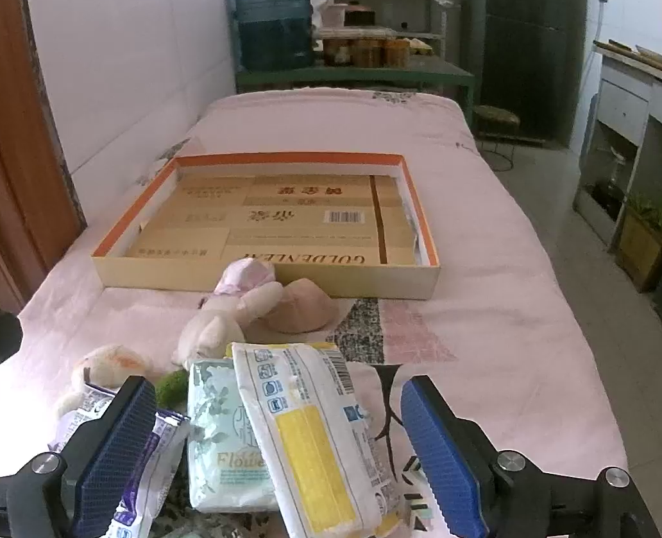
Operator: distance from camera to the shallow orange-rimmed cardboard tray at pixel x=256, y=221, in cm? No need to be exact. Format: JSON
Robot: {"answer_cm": 39}
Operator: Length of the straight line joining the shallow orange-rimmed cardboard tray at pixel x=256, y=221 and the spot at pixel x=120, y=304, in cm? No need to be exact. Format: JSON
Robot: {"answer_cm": 16}
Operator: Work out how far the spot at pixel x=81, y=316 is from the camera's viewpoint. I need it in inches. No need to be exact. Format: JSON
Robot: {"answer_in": 11}
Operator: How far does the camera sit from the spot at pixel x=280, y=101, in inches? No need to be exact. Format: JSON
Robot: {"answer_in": 30}
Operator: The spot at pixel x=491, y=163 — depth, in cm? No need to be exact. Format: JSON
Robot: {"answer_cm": 191}
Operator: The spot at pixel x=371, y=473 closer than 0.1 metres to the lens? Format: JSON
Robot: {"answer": false}
